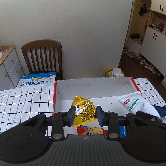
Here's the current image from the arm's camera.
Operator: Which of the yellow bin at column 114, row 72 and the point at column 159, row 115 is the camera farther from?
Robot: yellow bin at column 114, row 72
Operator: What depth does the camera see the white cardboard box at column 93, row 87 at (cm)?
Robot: 33.2
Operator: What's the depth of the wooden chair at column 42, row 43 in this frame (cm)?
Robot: 80.6
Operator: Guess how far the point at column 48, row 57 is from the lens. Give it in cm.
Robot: 93.3
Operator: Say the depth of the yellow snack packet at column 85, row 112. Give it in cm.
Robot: 13.2
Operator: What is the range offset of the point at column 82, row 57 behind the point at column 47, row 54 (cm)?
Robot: 17.2
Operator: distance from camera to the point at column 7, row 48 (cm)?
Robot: 70.6
